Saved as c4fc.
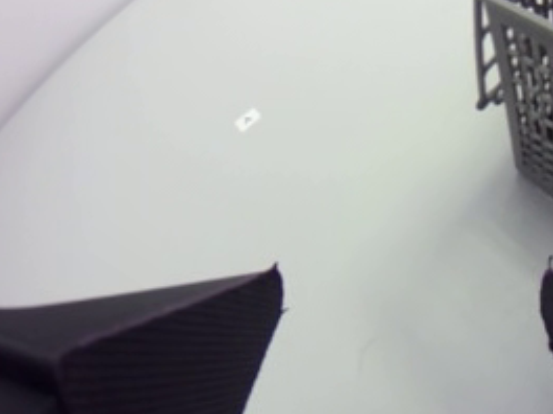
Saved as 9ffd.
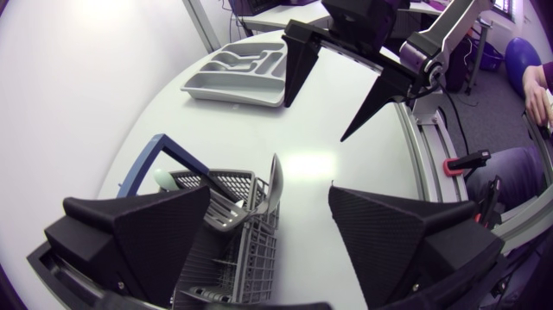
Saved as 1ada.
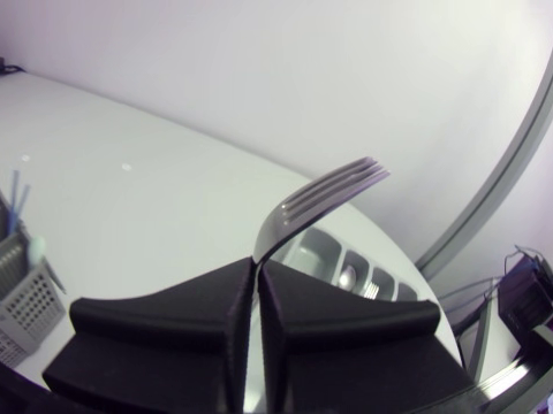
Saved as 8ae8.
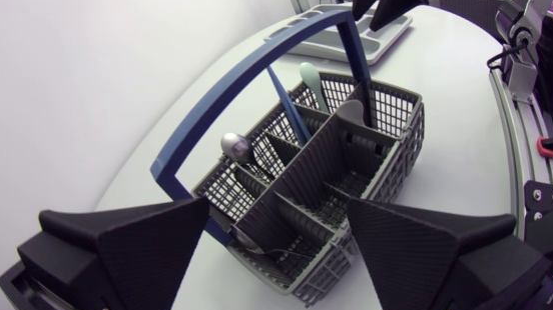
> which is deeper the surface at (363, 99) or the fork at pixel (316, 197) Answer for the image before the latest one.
surface at (363, 99)
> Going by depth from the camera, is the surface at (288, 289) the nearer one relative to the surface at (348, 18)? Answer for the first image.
Yes
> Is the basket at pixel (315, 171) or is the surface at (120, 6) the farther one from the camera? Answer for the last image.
surface at (120, 6)
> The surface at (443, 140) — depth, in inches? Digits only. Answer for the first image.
9.9
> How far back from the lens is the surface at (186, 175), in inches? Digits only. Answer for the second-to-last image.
20.6
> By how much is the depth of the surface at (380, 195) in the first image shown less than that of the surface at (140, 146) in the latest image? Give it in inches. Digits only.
14.3
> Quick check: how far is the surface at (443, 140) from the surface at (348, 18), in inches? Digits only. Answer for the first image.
5.9
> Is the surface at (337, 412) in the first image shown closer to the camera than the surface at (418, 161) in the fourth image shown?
Yes
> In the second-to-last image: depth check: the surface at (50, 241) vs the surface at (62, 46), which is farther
surface at (62, 46)
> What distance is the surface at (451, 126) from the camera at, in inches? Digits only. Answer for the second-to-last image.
24.9
